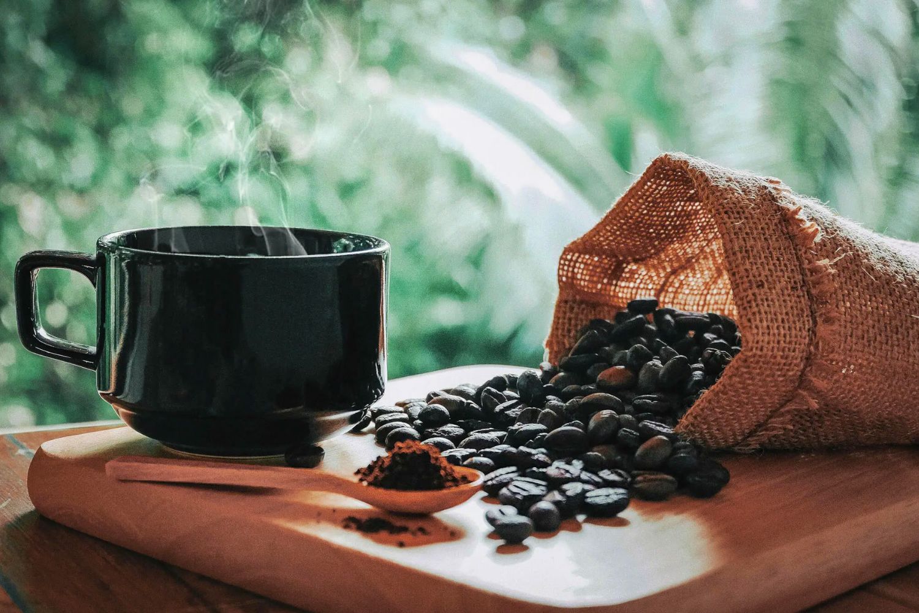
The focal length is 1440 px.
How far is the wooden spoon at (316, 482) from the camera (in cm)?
37.2
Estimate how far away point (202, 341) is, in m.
0.377
